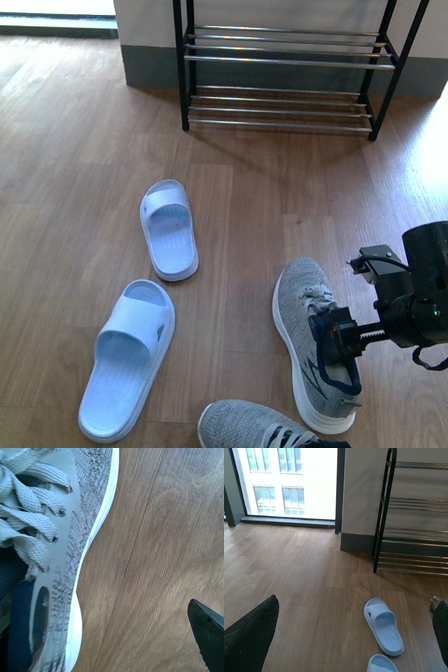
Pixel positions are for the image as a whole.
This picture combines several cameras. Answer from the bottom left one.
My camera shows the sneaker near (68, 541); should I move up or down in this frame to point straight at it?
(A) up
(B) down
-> (A)
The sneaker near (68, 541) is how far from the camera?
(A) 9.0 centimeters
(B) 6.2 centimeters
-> (A)
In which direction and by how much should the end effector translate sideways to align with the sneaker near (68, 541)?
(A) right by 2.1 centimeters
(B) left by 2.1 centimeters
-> (B)
